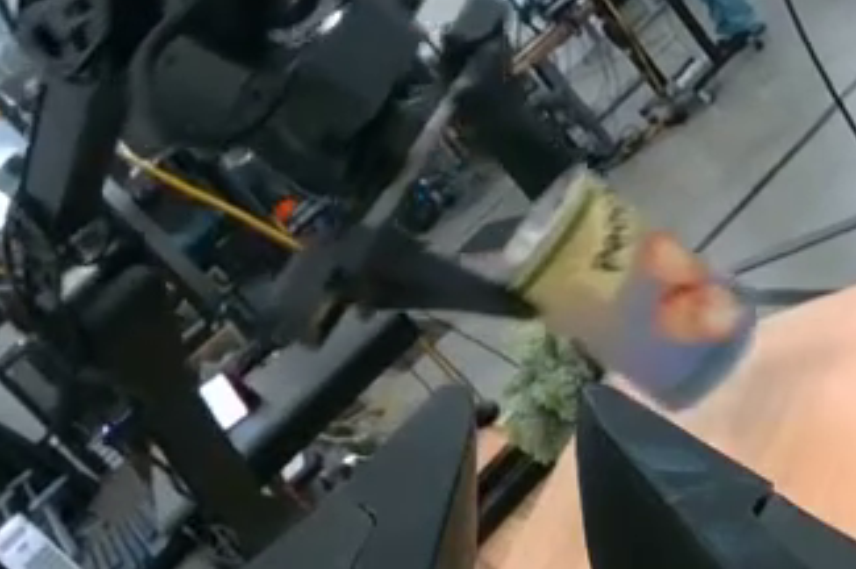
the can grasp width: 0.061 meters
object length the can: 0.107 meters
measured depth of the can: 0.355 meters
